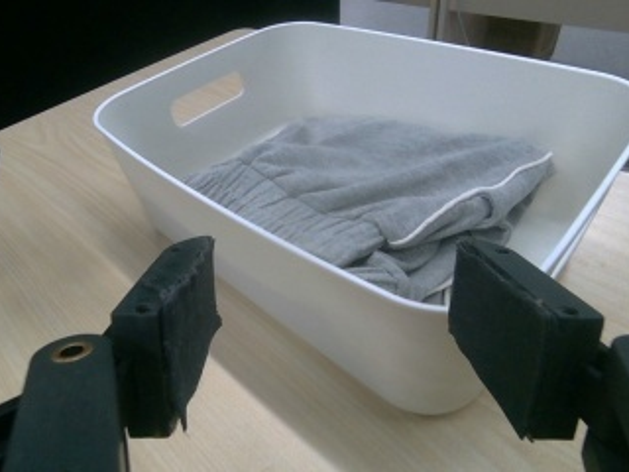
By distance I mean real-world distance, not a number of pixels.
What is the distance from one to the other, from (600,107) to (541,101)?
0.032 m

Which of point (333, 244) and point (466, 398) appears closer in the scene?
point (466, 398)

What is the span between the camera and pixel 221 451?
0.659ft

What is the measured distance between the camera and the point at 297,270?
0.170 metres

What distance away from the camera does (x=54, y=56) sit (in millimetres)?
855

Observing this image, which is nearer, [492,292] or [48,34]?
[492,292]

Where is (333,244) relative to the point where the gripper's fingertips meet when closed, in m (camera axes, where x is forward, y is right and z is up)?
(0.110, 0.006, 0.002)

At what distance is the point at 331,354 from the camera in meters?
0.216

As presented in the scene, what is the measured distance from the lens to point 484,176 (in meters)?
0.255

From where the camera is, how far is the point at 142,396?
0.069m

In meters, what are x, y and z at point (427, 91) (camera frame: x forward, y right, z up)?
(0.315, 0.082, 0.106)

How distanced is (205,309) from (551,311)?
6.2cm

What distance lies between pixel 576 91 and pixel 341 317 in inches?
7.75

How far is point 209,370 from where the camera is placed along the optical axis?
0.231 meters

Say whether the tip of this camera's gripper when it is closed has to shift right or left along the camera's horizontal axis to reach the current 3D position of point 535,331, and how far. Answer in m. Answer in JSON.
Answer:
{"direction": "right", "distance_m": 0.032}

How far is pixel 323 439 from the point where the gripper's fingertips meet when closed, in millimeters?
126

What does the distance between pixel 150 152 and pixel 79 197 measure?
97mm

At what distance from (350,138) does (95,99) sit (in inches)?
13.68

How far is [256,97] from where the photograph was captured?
14.57 inches

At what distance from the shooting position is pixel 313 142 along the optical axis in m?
0.349

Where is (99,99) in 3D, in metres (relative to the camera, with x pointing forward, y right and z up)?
(0.498, -0.258, 0.164)

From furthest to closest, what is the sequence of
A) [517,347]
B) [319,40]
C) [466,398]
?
[319,40], [466,398], [517,347]

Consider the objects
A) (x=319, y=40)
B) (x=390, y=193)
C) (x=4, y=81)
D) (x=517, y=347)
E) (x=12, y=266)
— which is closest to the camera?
(x=517, y=347)

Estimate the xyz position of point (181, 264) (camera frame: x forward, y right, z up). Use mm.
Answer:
(83, -26, -6)

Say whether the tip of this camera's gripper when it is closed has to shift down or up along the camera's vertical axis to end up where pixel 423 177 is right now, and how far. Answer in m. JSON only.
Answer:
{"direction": "up", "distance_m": 0.041}

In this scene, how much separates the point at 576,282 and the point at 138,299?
0.264 m

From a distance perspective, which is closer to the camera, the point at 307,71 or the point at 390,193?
the point at 390,193
